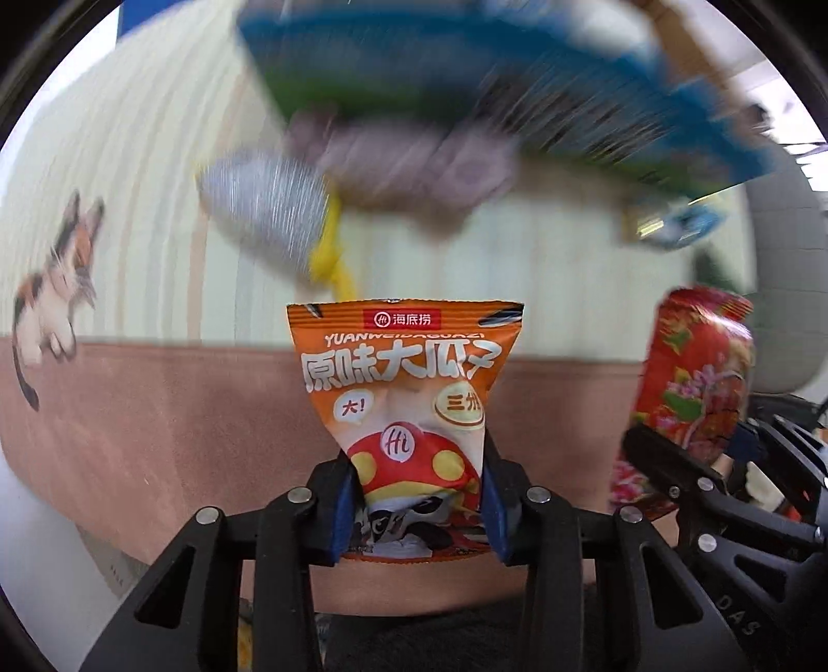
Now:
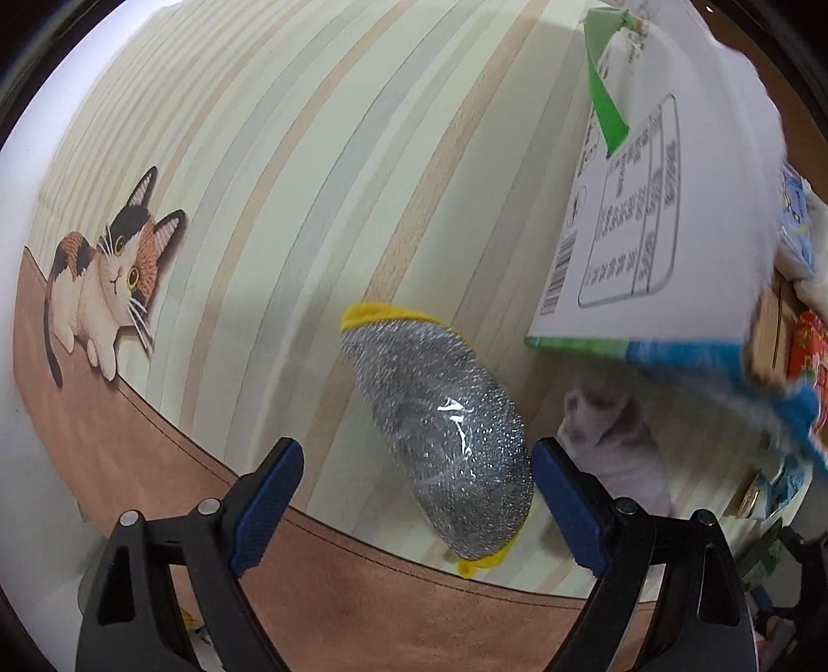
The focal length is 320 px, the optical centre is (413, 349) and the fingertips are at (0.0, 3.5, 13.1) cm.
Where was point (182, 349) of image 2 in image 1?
[112, 278]
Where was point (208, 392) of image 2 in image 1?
[127, 296]
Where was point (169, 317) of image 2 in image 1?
[102, 264]
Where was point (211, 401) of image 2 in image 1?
[129, 302]
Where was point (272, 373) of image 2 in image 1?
[164, 247]
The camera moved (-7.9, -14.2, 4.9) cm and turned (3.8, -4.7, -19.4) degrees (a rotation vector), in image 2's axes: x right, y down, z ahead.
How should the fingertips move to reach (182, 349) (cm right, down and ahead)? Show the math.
Match in image 1: (112, 278)
Lens distortion: too large to triangulate
Depth by eye: about 17.3 cm
Right of the camera: about -15.4 cm
Down from the camera: about 0.0 cm
From the fingertips = (right, down, depth) - fingertips = (-15.4, 0.0, 17.3) - (0.0, 3.5, 13.1) = (-15.4, -3.5, 4.2) cm
Between the fingers? no
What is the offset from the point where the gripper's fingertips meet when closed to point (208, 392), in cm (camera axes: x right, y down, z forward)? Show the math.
Match in image 1: (127, 296)
Lens distortion: too large to triangulate
Depth by eye: about 17.2 cm
Right of the camera: about -13.1 cm
Down from the camera: about 2.8 cm
From the fingertips = (right, down, depth) - fingertips = (-13.1, 2.8, 17.2) - (0.0, 3.5, 13.1) = (-13.1, -0.7, 4.1) cm
Between the fingers? no
